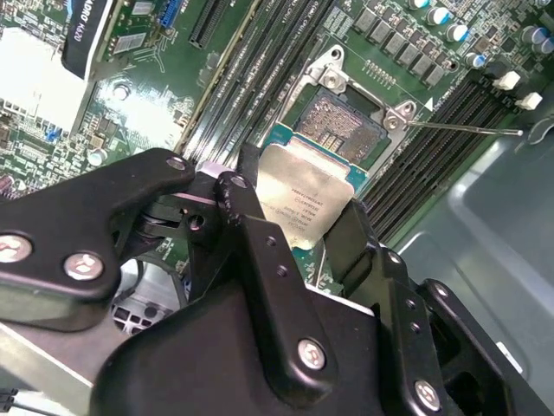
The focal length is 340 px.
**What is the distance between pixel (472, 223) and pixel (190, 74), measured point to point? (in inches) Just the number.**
8

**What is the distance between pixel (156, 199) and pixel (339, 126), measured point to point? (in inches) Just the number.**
6

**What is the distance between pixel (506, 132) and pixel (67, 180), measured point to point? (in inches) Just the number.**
9

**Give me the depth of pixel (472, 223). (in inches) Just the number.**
8

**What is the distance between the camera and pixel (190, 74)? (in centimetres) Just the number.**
20

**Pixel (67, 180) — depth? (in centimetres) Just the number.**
8

